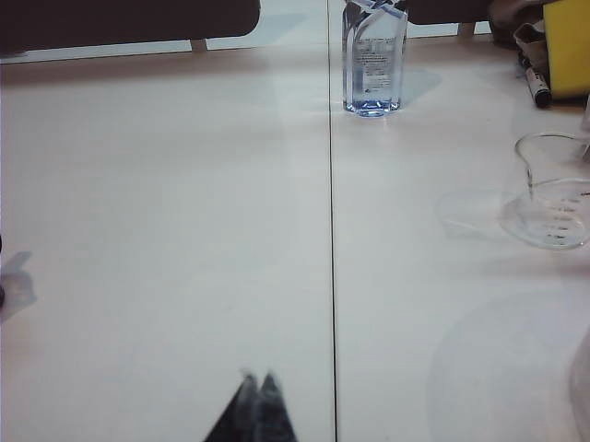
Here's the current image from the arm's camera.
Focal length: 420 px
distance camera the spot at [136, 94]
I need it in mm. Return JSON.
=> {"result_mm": 537}
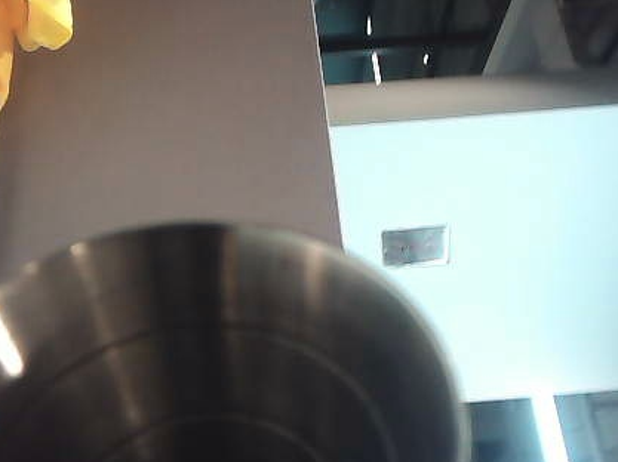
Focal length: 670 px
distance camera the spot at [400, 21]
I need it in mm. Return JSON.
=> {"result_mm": 4528}
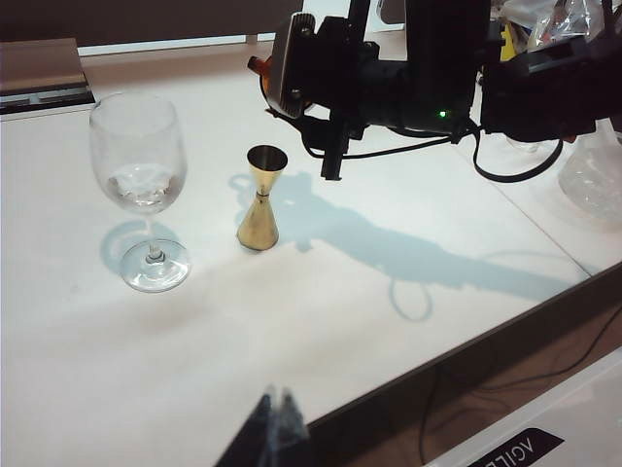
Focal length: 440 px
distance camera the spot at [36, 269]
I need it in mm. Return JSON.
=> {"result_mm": 474}
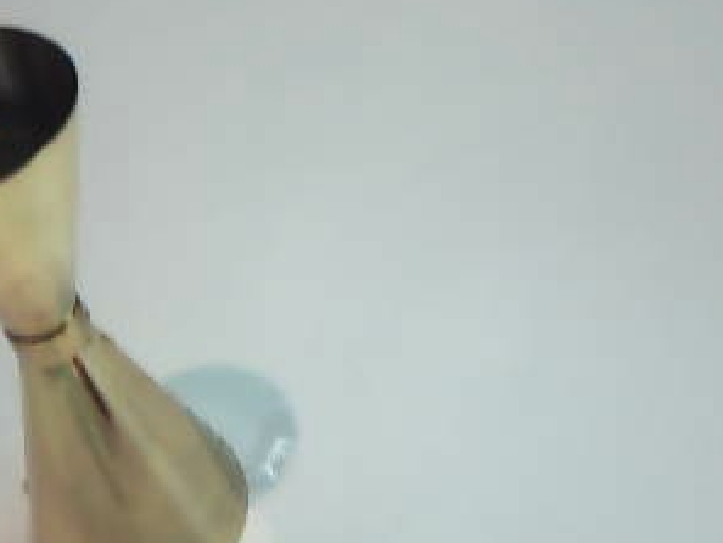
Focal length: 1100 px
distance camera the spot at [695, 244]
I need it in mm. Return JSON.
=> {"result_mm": 298}
